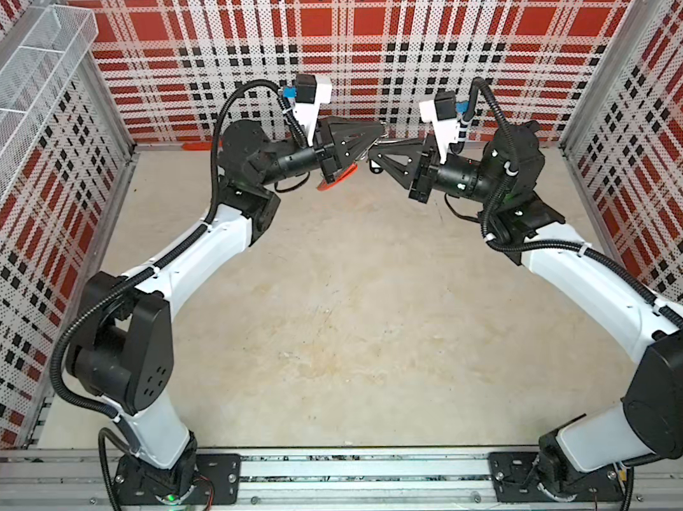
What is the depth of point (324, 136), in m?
0.640
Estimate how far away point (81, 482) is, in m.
0.764
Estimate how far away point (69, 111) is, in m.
1.032
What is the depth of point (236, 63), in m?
1.106
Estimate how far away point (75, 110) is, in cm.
106.4
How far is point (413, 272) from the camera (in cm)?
100.4
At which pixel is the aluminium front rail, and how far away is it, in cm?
(406, 500), 73.8 cm
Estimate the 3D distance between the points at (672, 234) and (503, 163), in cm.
56.8
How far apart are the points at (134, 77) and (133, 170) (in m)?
0.240
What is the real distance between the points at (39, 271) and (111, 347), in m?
0.552
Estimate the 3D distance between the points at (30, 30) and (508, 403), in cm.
109.0
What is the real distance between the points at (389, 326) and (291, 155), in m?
0.452
